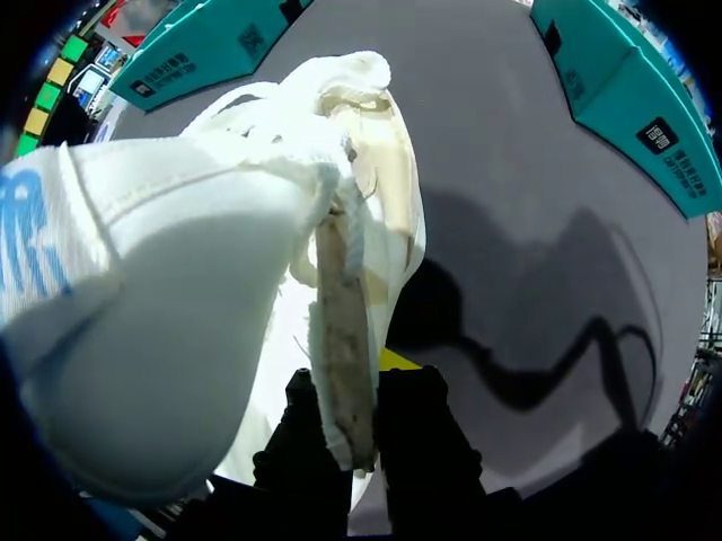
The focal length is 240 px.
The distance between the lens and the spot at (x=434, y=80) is 182mm.
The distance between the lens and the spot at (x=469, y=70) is 176mm.
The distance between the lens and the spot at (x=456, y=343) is 166mm.
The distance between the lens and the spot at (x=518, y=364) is 154mm.
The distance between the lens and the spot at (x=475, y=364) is 161mm.
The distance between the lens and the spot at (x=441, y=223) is 174mm.
